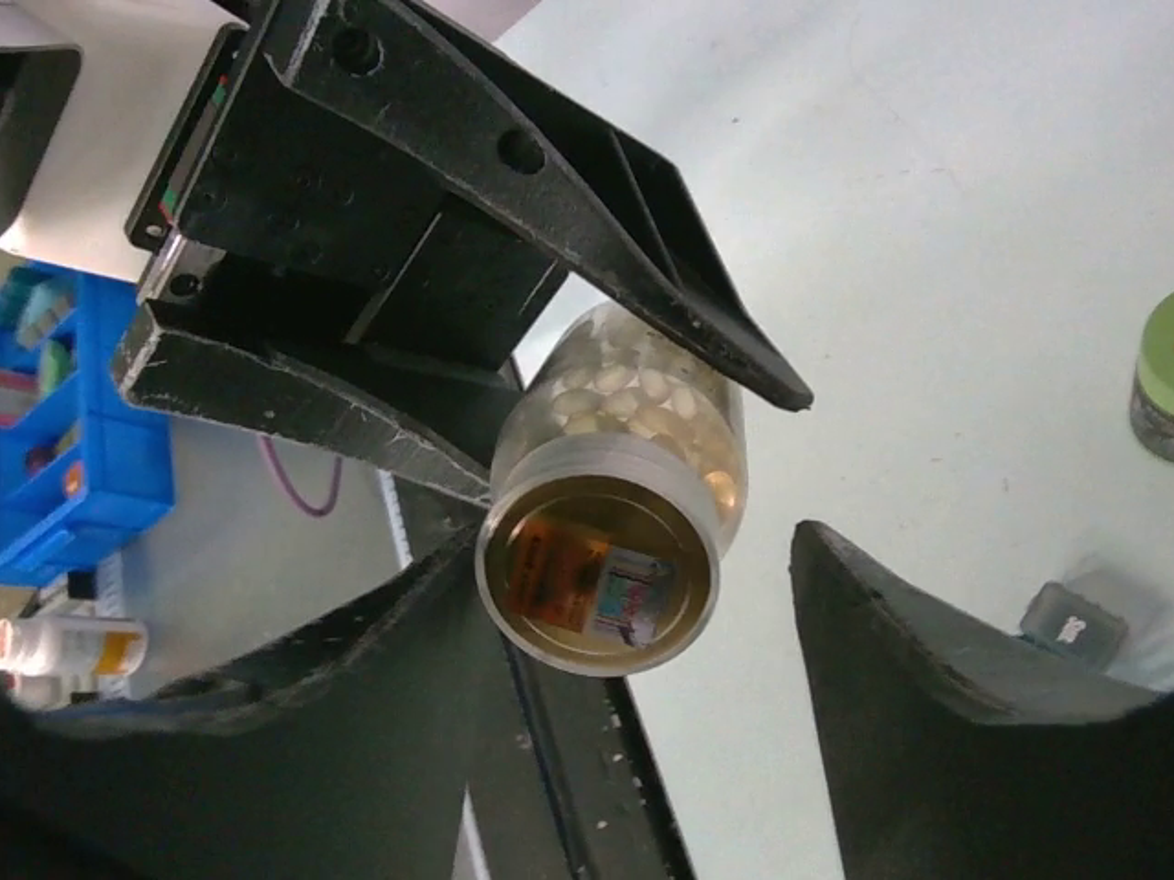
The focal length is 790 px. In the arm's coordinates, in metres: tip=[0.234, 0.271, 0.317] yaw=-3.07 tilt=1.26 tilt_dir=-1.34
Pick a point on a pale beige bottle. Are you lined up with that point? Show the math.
Pale beige bottle: at (617, 466)
Where the gripper would land if it went straight down: (645, 534)
Gap right in the picture ≈ 0.010 m (measured in the arm's xy plane; from this camera angle, the point appears left of the landing spot)
Gap up in the picture ≈ 0.003 m
Picture right, in the arm's axes = (cos(yaw), sin(yaw)) = (cos(-3.07), sin(-3.07)) = (-0.997, -0.072)
Picture up, in the arm's axes = (-sin(yaw), cos(yaw)) = (0.072, -0.997)
Move = gap right × picture right + gap up × picture up = 0.010 × (-0.997, -0.072) + 0.003 × (0.072, -0.997) = (-0.010, -0.004) m
New position = tip + move = (0.234, 0.271) + (-0.010, -0.004) = (0.224, 0.267) m
Length of the move = √((-0.010)² + (-0.004)²) = 0.011 m
Lined up (within 0.02 m)? 0.011 < 0.02, so yes
